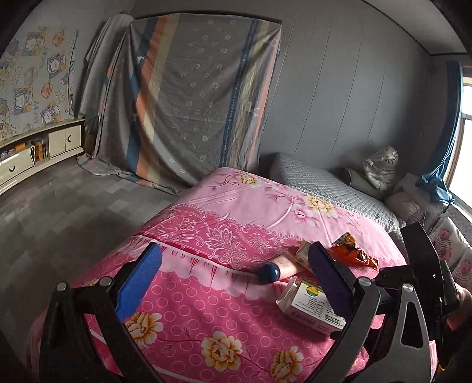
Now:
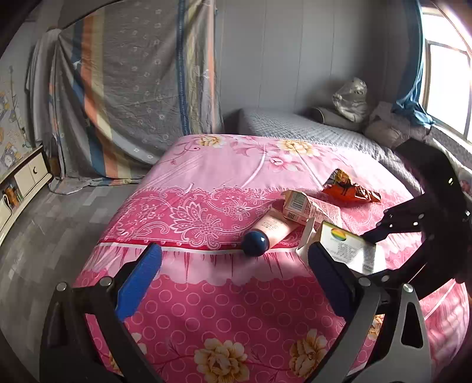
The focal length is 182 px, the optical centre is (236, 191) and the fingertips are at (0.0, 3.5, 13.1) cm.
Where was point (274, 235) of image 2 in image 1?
[285, 271]
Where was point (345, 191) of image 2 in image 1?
[348, 252]
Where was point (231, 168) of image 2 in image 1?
[262, 210]
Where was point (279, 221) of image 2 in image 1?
[290, 262]
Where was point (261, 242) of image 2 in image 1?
[274, 273]
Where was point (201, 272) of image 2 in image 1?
[222, 283]
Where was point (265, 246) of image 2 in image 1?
[277, 277]
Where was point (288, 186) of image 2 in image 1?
[304, 237]
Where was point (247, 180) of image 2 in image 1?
[273, 224]
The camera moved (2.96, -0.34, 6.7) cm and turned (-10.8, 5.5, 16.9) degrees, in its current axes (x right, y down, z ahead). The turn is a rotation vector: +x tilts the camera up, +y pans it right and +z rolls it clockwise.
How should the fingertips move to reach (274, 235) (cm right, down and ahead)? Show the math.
Match in image 1: (285, 271)
Lens distortion: too large to triangulate
Depth by eye ≈ 21.6 cm
Right of the camera ≈ 4.7 cm
Down from the camera ≈ 5.4 cm
From the fingertips = (right, down, depth) - fingertips = (4.7, 5.4, 21.6) - (0.0, 3.5, 13.1) = (4.7, 1.9, 8.5) cm
Between the fingers? no
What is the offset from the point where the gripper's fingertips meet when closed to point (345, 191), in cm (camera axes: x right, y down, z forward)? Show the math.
Match in image 1: (348, 252)
Lens distortion: too large to triangulate
Depth by eye ≈ 28.9 cm
Right of the camera ≈ 19.9 cm
Down from the camera ≈ 0.0 cm
From the fingertips = (right, down, depth) - fingertips = (19.9, 0.0, 28.9) - (0.0, 3.5, 13.1) = (19.9, -3.5, 15.8) cm
Between the fingers? no
